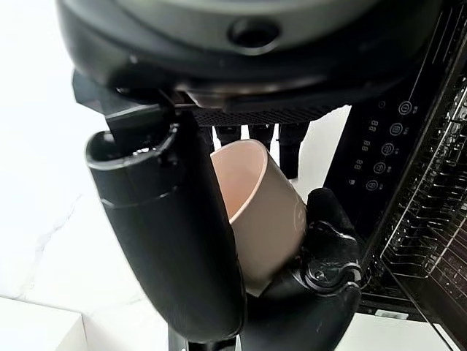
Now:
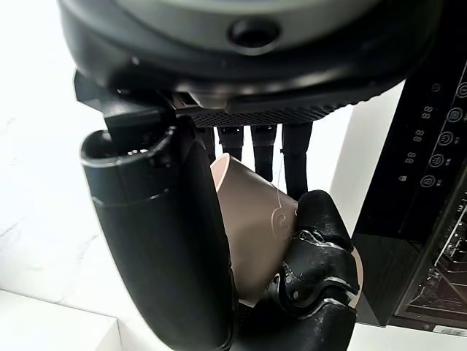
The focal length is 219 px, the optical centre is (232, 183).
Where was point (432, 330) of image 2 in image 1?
[374, 313]
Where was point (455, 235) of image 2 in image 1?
[398, 230]
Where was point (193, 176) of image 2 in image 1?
on the gripper
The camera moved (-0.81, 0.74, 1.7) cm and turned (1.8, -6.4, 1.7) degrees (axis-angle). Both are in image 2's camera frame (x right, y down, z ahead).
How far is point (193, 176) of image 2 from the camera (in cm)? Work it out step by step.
Same point in image 1: it moves with the camera, so can't triangulate
Depth by eye ≈ 6.1 cm
